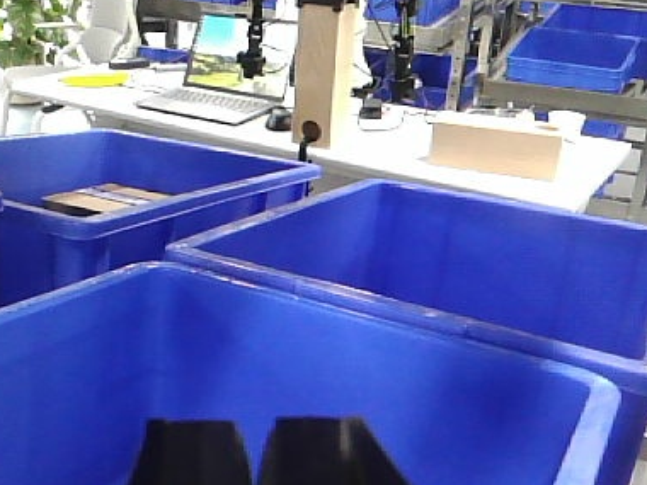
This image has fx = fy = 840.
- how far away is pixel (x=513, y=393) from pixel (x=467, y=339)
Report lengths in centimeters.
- It's about 4.5 cm.
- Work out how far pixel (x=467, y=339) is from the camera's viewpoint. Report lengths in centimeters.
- Maybe 50.5 cm.
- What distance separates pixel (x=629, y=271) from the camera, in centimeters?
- I'd estimate 99.2 cm.
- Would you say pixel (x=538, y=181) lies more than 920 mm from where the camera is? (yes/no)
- Yes
